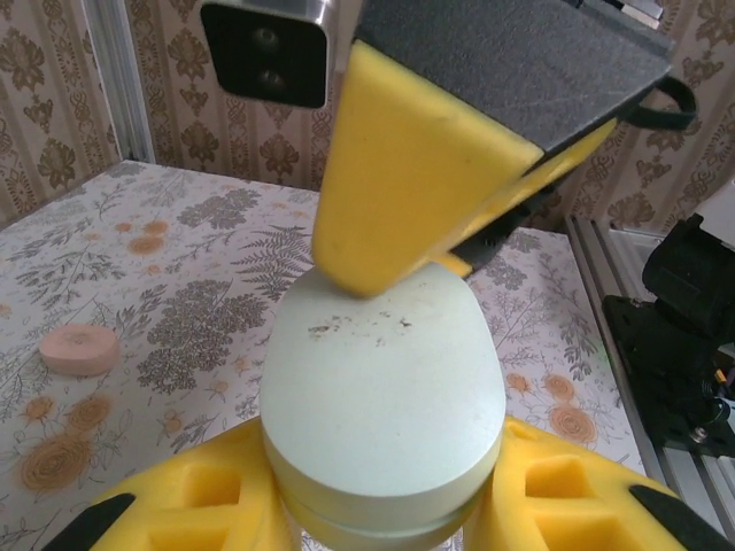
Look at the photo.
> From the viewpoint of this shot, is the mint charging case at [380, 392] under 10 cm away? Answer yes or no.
yes
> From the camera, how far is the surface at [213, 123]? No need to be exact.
73 cm
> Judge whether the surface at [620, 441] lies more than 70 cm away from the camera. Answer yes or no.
no
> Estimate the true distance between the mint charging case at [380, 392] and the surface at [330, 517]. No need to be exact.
2 cm
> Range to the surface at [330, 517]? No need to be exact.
6 cm
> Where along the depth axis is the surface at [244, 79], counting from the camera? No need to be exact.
16 cm
